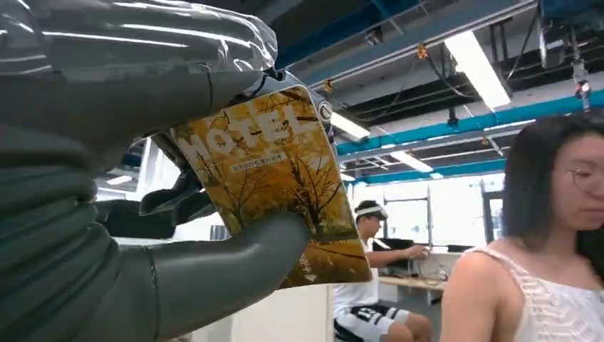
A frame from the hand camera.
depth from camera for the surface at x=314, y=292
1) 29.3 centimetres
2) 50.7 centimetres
2
